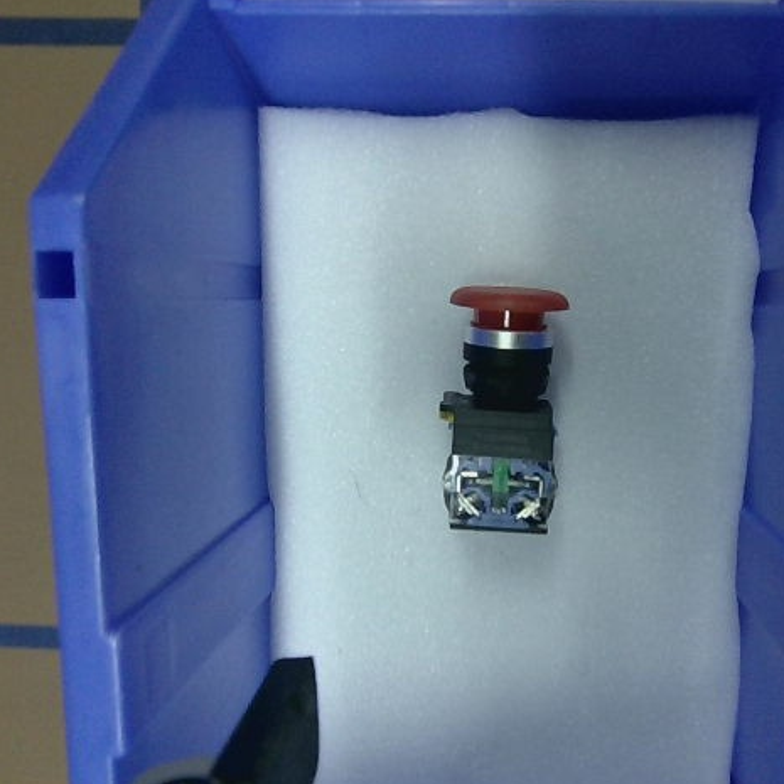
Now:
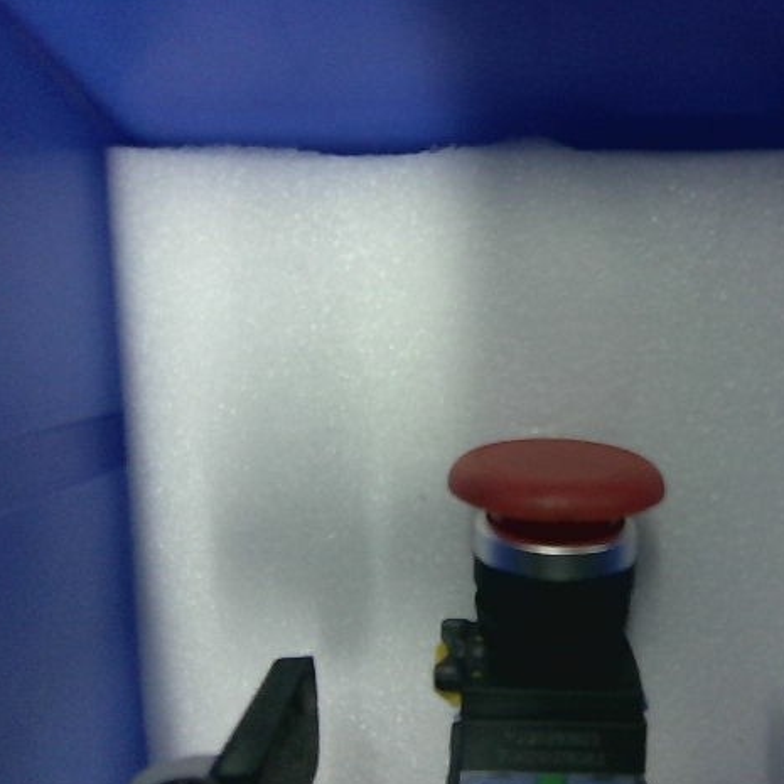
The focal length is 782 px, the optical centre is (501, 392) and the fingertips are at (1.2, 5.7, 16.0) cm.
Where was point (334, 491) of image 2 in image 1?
[383, 316]
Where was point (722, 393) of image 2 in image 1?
[611, 265]
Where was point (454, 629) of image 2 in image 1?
[450, 396]
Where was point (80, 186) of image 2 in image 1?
[243, 130]
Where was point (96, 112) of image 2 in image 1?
[255, 85]
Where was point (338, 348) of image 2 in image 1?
[388, 230]
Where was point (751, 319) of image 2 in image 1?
[628, 221]
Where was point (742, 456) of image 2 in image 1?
[622, 303]
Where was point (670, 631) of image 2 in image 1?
[577, 406]
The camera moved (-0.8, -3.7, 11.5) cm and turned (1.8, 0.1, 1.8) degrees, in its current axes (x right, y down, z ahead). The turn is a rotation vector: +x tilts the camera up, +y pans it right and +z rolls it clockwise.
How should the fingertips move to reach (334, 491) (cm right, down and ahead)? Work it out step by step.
In image 1: (383, 316)
Lens distortion: small
Without the rotation = (383, 316) rotated by (-1.8, -0.1, -1.8) degrees = (380, 344)
Disparity in y = 344 - 491 = -147 px
Pixels from centre = 344 - 392 = -48 px
Depth = (focal length * move down - pixels from centre * move ahead) / disparity = (782 * (-3.7) - (-48) * 11.5) / (-147) = (-2893.4 - (-552)) / (-147) = -2341.4 / (-147) = 15.9 cm
Right of the camera = (x - centre x) * depth / focal length = (334 - 501) * 15.9 / 782 = -3.4 cm
Down from the camera = (y - centre y) * depth / focal length = (491 - 392) * 15.9 / 782 = 2.0 cm
Offset = (right, down, depth) - fingertips = (-3.4, 2.0, 15.9) - (1.2, 5.7, 16.0) = (-4.6, -3.7, -0.1) cm
Between the fingers? no
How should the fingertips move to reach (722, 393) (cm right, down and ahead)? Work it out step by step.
In image 1: (611, 265)
Lens distortion: small
Without the rotation = (611, 265) rotated by (-1.8, -0.1, -1.8) degrees = (605, 287)
Disparity in x = 605 - 722 = -117 px
Pixels from centre = 605 - 501 = 104 px
Depth = (focal length * move right - pixels from centre * move ahead) / disparity = (782 * (-0.8) - 104 * 11.5) / (-117) = (-625.6 - 1196) / (-117) = -1821.6 / (-117) = 15.6 cm
Right of the camera = (x - centre x) * depth / focal length = (722 - 501) * 15.6 / 782 = 4.4 cm
Down from the camera = (y - centre y) * depth / focal length = (393 - 392) * 15.6 / 782 = 0.0 cm
Offset = (right, down, depth) - fingertips = (4.4, 0.0, 15.6) - (1.2, 5.7, 16.0) = (3.2, -5.7, -0.4) cm
Between the fingers? no
